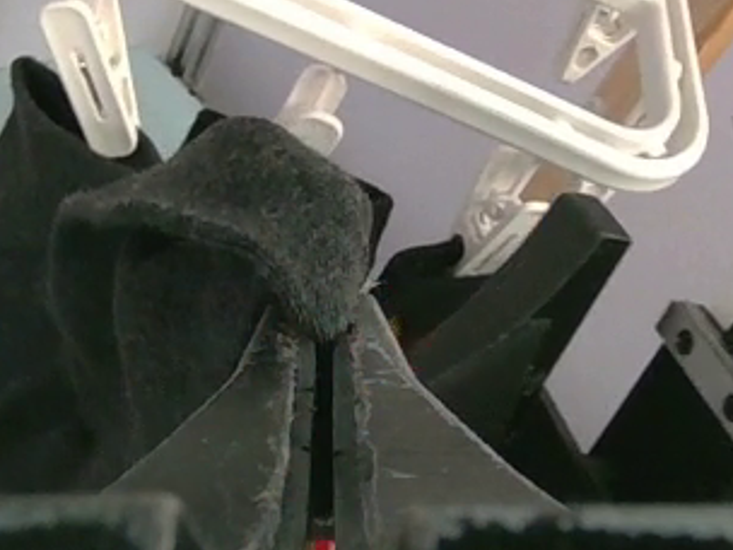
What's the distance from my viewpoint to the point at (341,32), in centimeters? about 29 centimeters
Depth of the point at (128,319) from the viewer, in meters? about 0.15 meters
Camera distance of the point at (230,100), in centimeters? about 102 centimeters
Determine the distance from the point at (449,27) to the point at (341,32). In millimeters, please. about 592 millimeters
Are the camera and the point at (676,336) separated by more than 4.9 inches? yep
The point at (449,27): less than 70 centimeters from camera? nope
